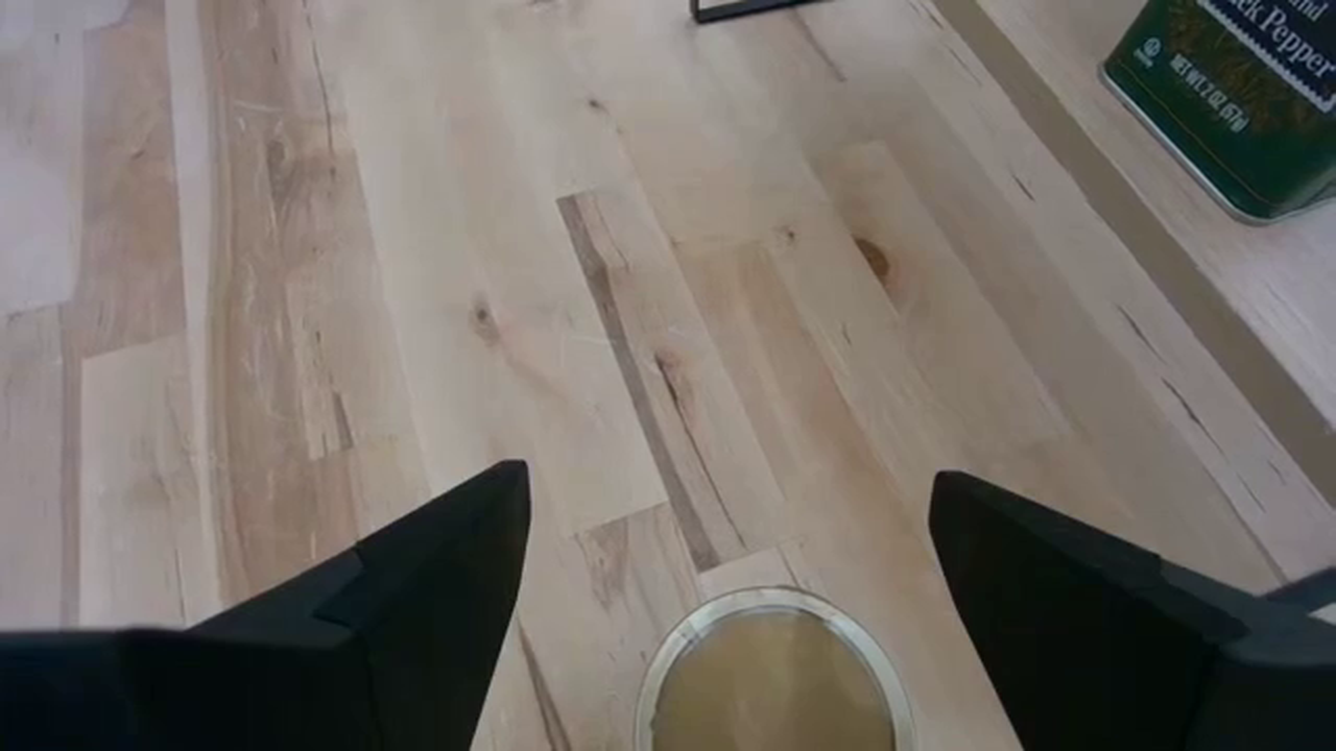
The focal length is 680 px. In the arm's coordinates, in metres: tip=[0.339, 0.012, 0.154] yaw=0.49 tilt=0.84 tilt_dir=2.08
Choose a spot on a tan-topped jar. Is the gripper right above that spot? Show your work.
Tan-topped jar: at (773, 674)
Where the gripper would land: (705, 633)
Offset right in the image ≈ 0.011 m
Offset up in the image ≈ -0.023 m
Image right, in the arm's axes = (cos(yaw), sin(yaw)) = (cos(0.49), sin(0.49)) = (0.882, 0.471)
Image up, in the arm's axes = (-sin(yaw), cos(yaw)) = (-0.471, 0.882)
Move = offset right × image right + offset up × image up = 0.011 × (0.882, 0.471) + (-0.023) × (-0.471, 0.882) = (0.021, -0.015) m
Goal = tip + move = (0.339, 0.012) + (0.021, -0.015) = (0.360, -0.003) m
Length of the move = √(0.021² + (-0.015)²) = 0.026 m
Lined up (within 0.02 m)? 0.026 ≥ 0.02, so no
